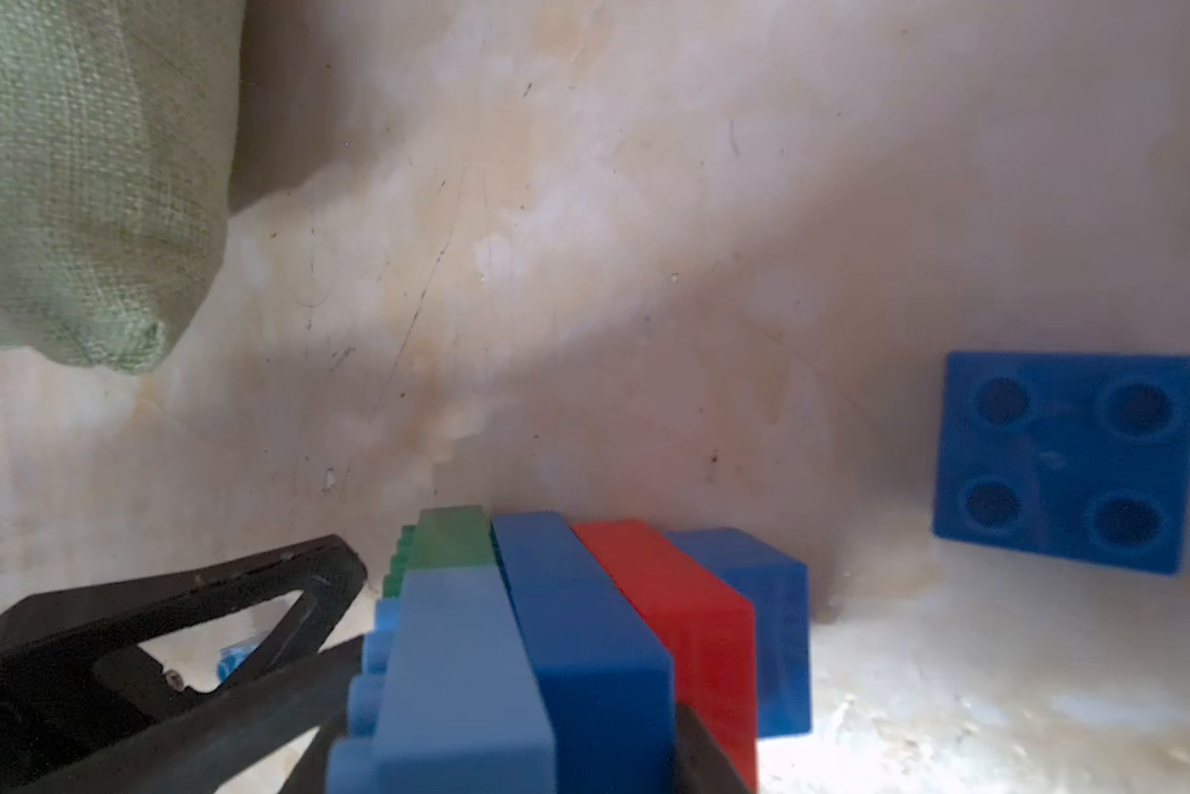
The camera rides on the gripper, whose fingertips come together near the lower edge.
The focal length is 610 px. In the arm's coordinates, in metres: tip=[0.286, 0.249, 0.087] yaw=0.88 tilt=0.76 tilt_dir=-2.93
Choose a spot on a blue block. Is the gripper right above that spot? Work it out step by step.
Blue block: at (592, 659)
Going straight down, the gripper lands at: (691, 616)
Offset right in the image ≈ 0.016 m, ignoring height (the point only appears left of the landing spot because of the viewpoint)
Offset up in the image ≈ 0.020 m, ignoring height (the point only appears below the landing spot because of the viewpoint)
Image right, in the arm's axes = (cos(yaw), sin(yaw)) = (cos(0.88), sin(0.88)) = (0.637, 0.771)
Image up, in the arm's axes = (-sin(yaw), cos(yaw)) = (-0.771, 0.637)
Move = offset right × image right + offset up × image up = 0.016 × (0.637, 0.771) + 0.020 × (-0.771, 0.637) = (-0.005, 0.025) m
New position = tip + move = (0.286, 0.249) + (-0.005, 0.025) = (0.281, 0.274) m
Length of the move = √((-0.005)² + 0.025²) = 0.025 m
Lined up (within 0.02 m)? 0.025 ≥ 0.02, so no
